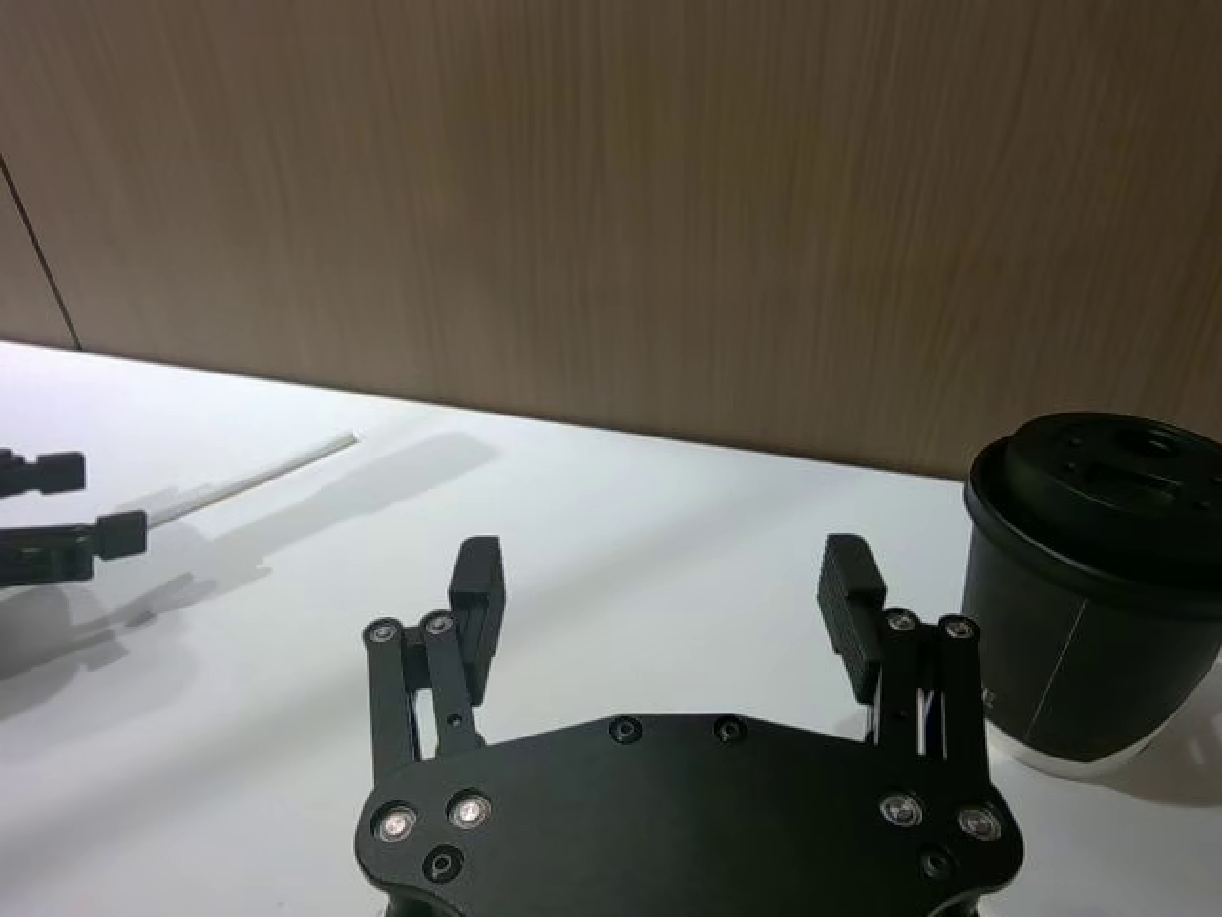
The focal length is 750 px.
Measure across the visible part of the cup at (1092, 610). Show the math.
Real size ~ 11.8 cm
Edges: (1092, 413), (1092, 772)
Size in the image = 772 - 413 = 359 px
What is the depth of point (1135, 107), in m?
0.30
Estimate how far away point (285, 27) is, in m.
0.41
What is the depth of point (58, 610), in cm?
34.1
